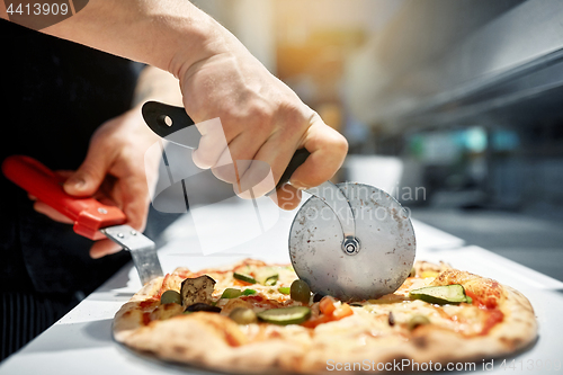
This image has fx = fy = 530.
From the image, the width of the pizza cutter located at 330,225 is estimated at 8.8 centimetres.
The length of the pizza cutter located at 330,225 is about 25.5 centimetres.
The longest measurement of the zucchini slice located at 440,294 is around 4.5 centimetres.
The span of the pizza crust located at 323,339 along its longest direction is 27.2 centimetres.
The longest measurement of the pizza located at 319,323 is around 29.7 centimetres.
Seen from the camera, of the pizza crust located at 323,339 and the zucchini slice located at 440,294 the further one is the zucchini slice.
